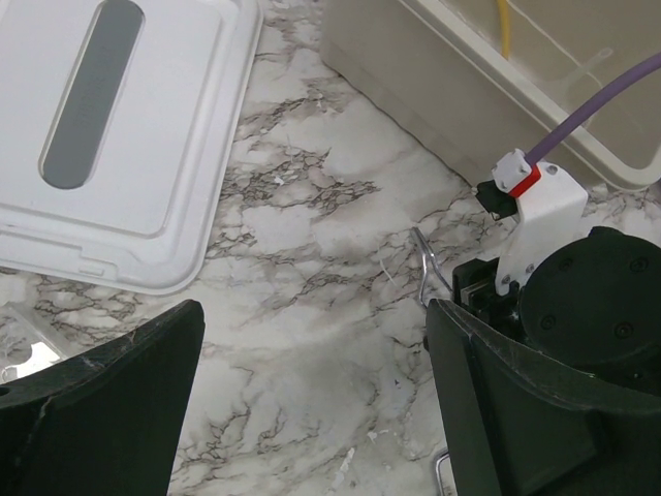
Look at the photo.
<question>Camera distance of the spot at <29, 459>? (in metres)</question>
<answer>0.063 metres</answer>
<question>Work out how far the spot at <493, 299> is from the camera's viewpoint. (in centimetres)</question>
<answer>26.2 centimetres</answer>
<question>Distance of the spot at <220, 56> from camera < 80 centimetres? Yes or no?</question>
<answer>Yes</answer>
